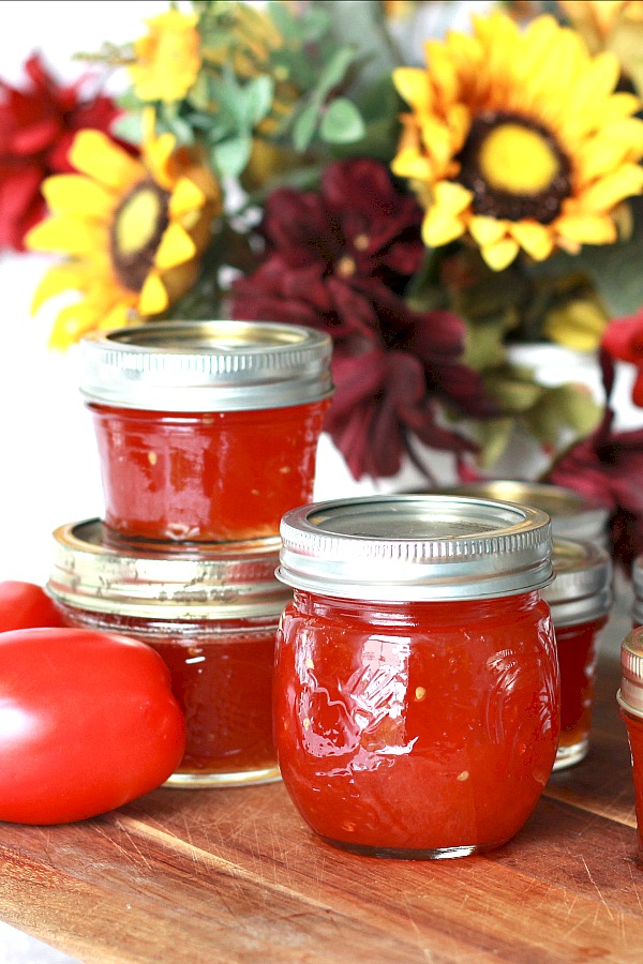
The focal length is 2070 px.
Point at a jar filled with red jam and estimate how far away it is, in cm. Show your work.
Pixel: (416, 672)
Edge pixels: (416, 498), (416, 855)
Size in pixels = 855 - 498 = 357 px
True size ≈ 9.5 cm
Distance = focal length × true size / size in pixels = 2070 × 9.5 / 357 = 55.1 cm
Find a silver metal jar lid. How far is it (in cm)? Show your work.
Pixel: (416, 548)
Edge pixels: (283, 548), (551, 548)
Size in pixels = 551 - 283 = 268 px
True size ≈ 7.1 cm
Distance = focal length × true size / size in pixels = 2070 × 7.1 / 268 = 54.8 cm
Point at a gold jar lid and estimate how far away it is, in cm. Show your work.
Pixel: (165, 576)
Edge pixels: (54, 568), (285, 587)
Size in pixels = √((285 - 54)² + (587 - 568)²) = 232 px
True size ≈ 6.8 cm
Distance = focal length × true size / size in pixels = 2070 × 6.8 / 232 = 60.7 cm
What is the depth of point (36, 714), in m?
0.570
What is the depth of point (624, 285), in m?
0.740
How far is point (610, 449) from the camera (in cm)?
72.5
